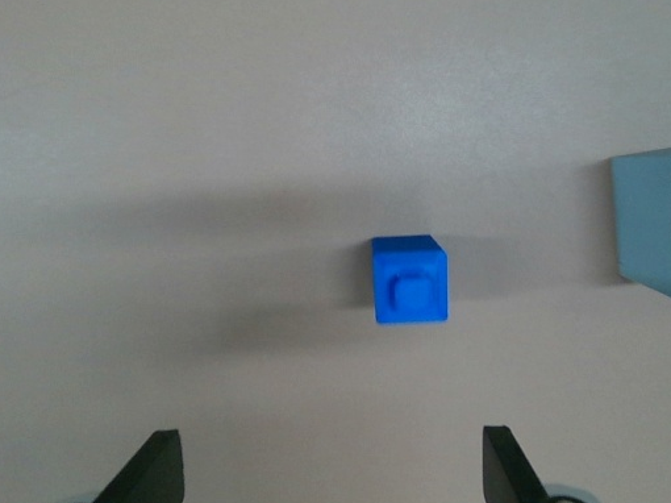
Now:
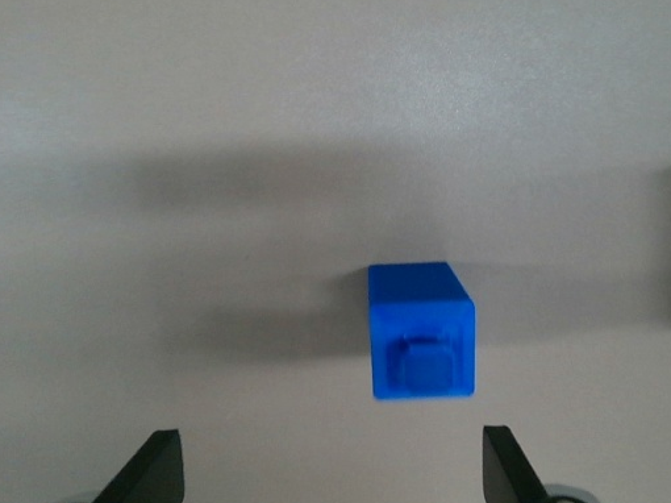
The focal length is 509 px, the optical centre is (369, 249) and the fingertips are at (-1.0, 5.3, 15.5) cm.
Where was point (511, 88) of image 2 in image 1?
[475, 106]
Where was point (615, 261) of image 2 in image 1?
[556, 234]
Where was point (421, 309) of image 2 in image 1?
[409, 256]
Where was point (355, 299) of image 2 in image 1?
[362, 263]
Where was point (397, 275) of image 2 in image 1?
[393, 240]
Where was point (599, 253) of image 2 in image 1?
[544, 228]
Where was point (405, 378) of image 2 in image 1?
[398, 304]
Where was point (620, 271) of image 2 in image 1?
[561, 242]
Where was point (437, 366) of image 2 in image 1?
[421, 294]
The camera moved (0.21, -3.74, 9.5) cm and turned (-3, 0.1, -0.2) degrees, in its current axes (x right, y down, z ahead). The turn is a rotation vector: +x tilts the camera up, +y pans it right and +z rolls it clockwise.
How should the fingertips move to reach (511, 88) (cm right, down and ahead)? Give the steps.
In image 1: (475, 106)
Lens distortion: small
Corrected for the turn = (475, 106) rotated by (3, -0.1, 0.2) degrees = (476, 77)
Parallax in x = 476 − 511 = -35 px
Pixels from centre = 476 − 369 = 107 px
Depth = (focal length × move right − pixels from centre × move ahead) / parallax = (509 × 0.21 − 107 × 9.5) / (-35) = (106.89 − 1016.5) / (-35) = -909.61 / (-35) = 26.0 cm
Right of the camera = (x − centre x) × depth / focal length = (511 − 369) × 26.0 / 509 = 7.3 cm
Down from the camera = (y − centre y) × depth / focal length = (88 − 249) × 26.0 / 509 = -8.2 cm
Offset = (right, down, depth) − fingertips = (7.3, -8.2, 26.0) − (-1.0, 5.3, 15.5) = (8.3, -13.5, 10.5) cm
Would closing now pinch that exact spot? no
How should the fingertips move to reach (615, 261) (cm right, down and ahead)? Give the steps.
In image 1: (556, 234)
Lens distortion: small
Corrected for the turn = (556, 234) rotated by (3, -0.1, 0.2) degrees = (556, 208)
Parallax in x = 556 − 615 = -59 px
Pixels from centre = 556 − 369 = 187 px
Depth = (focal length × move right − pixels from centre × move ahead) / parallax = (509 × 0.21 − 187 × 9.5) / (-59) = (106.89 − 1776.5) / (-59) = -1669.61 / (-59) = 28.3 cm
Right of the camera = (x − centre x) × depth / focal length = (615 − 369) × 28.3 / 509 = 13.7 cm
Down from the camera = (y − centre y) × depth / focal length = (261 − 249) × 28.3 / 509 = 0.7 cm
Offset = (right, down, depth) − fingertips = (13.7, 0.7, 28.3) − (-1.0, 5.3, 15.5) = (14.7, -4.6, 12.8) cm
Would closing now pinch that exact spot? no
